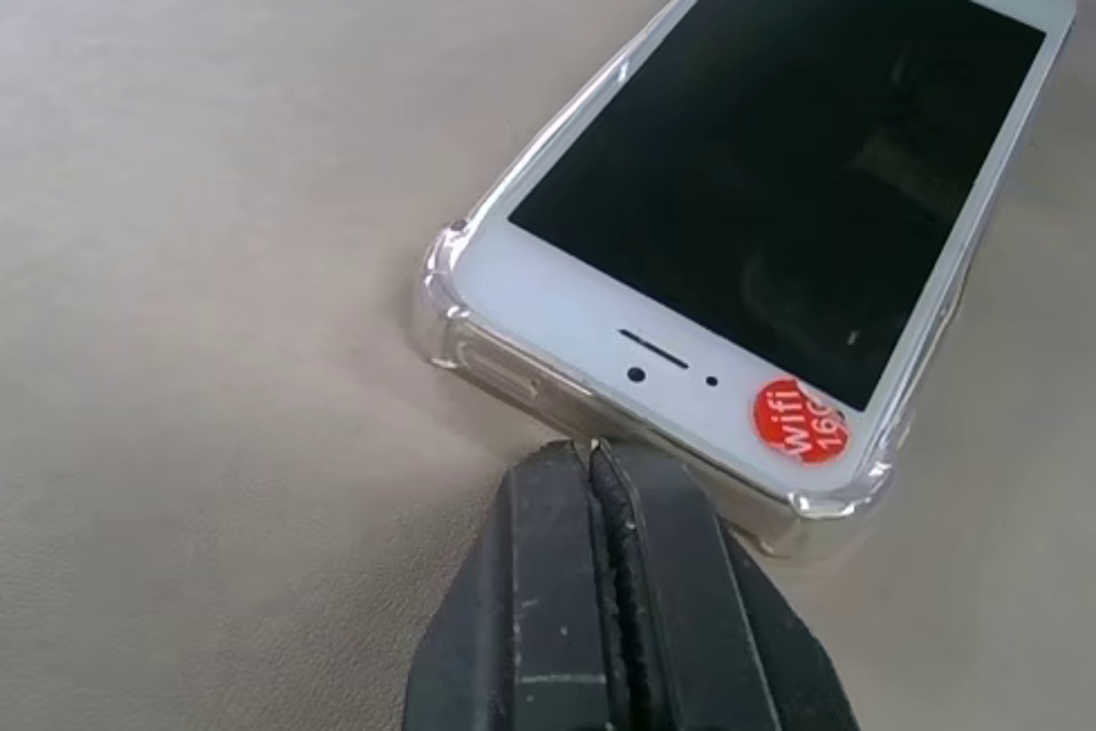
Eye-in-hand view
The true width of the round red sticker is 0.4 in.
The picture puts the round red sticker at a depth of 3.9 in.
